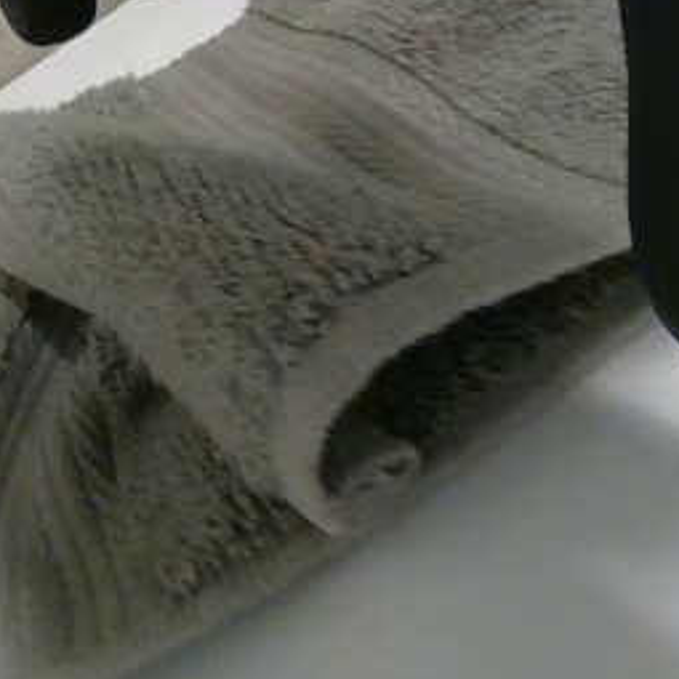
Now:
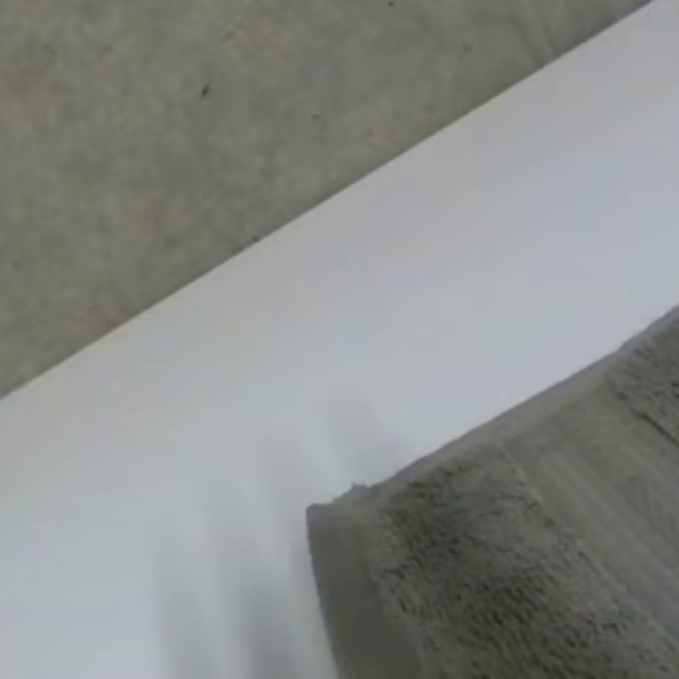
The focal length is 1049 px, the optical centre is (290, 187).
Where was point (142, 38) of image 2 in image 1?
out of view
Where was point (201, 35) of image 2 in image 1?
out of view
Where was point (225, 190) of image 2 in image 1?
out of view
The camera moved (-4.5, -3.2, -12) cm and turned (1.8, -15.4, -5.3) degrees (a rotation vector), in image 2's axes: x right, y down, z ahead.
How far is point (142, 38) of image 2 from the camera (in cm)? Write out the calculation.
Same point in image 1: out of view, so can't triangulate
Depth by eye ~ 63.8 cm
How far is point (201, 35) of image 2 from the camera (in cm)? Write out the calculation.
Same point in image 1: out of view, so can't triangulate
Depth by eye ~ 64.5 cm
